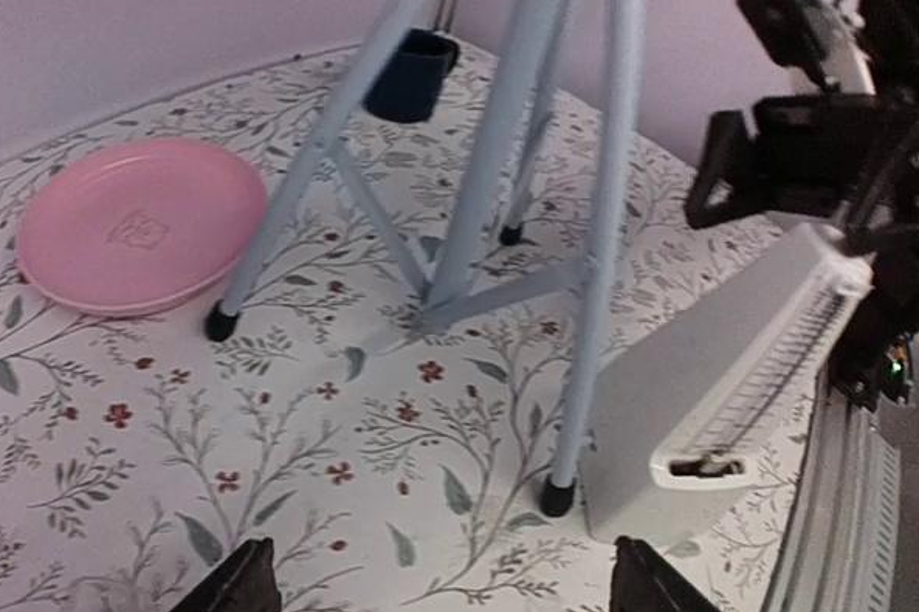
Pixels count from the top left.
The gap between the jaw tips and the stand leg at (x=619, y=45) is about 175 millimeters.
